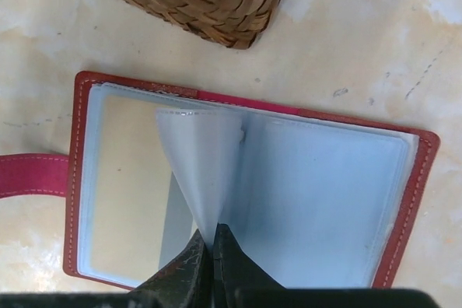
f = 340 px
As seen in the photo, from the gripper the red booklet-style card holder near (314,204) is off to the right.
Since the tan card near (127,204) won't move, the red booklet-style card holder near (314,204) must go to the left in the image to meet it.
